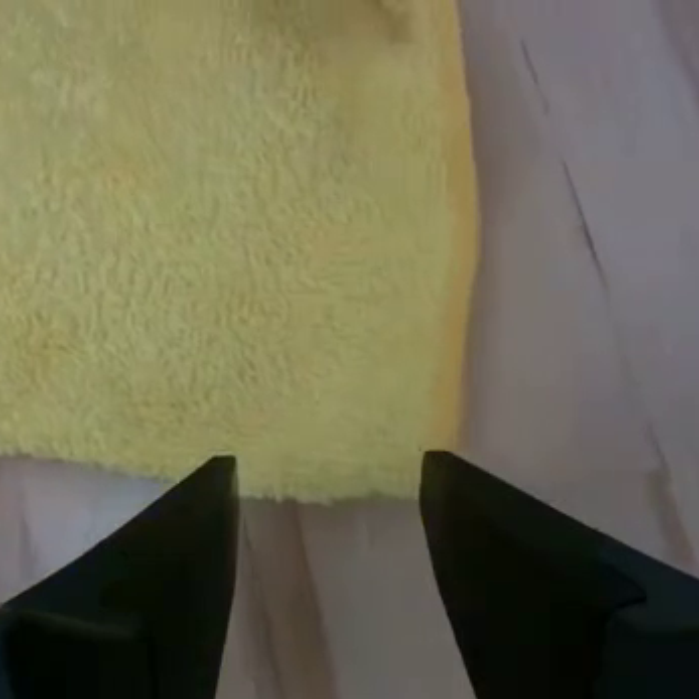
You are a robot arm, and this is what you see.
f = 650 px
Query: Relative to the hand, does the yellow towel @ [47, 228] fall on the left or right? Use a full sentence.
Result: The yellow towel is positioned to the gripper's left.
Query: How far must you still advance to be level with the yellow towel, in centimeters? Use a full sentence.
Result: Ignoring sideways offset, the yellow towel is ahead of the fingertips along the gripper's pointing direction by 5.0 cm.
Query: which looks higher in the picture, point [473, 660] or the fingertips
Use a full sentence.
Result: The fingertips are higher in the picture.
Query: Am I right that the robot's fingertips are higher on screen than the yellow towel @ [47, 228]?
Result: No.
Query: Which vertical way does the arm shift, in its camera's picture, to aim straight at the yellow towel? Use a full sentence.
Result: In the wrist camera image, pointing straight at the yellow towel requires the gripper to move up.
